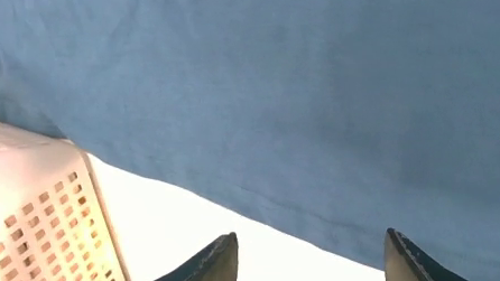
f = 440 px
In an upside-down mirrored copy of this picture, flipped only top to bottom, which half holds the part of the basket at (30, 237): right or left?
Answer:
left
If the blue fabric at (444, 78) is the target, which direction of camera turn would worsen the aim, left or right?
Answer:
left
